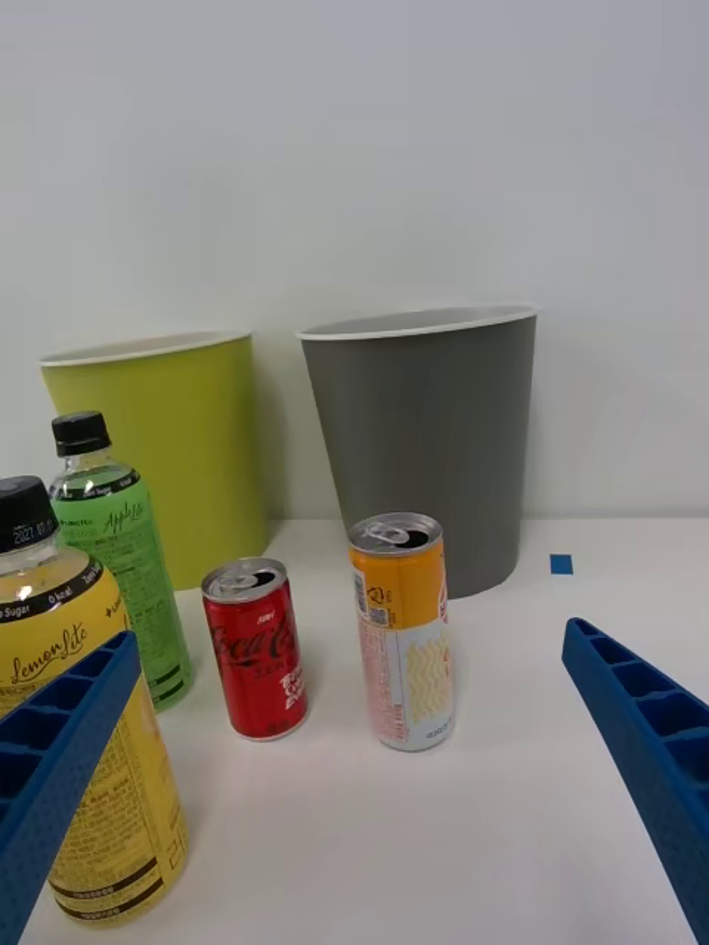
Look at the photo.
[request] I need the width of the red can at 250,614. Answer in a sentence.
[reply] Edge to edge, the red can at 250,614 spans 4.8 cm.
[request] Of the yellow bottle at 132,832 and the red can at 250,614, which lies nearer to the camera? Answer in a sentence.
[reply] Of the yellow bottle at 132,832 and the red can at 250,614, the shallower in depth is the yellow bottle.
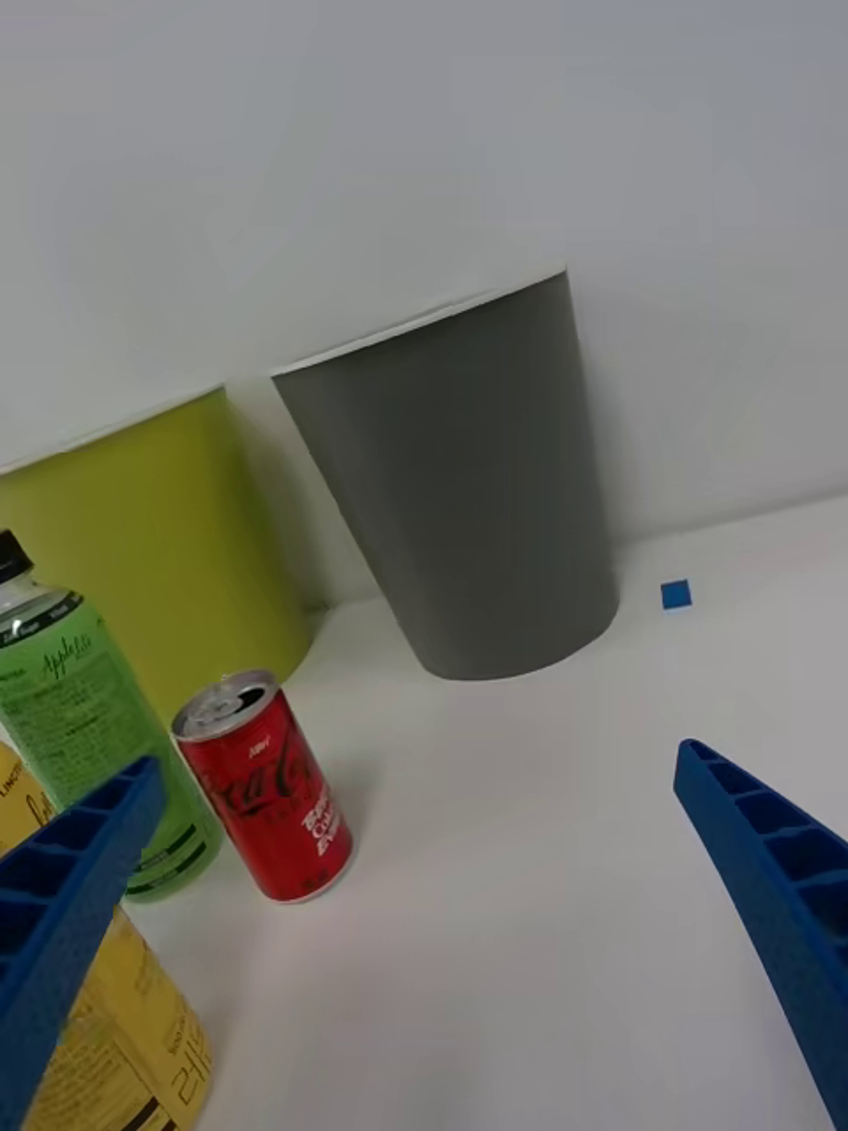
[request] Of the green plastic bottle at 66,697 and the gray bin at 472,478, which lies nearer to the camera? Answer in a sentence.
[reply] Of the green plastic bottle at 66,697 and the gray bin at 472,478, the shallower in depth is the green plastic bottle.
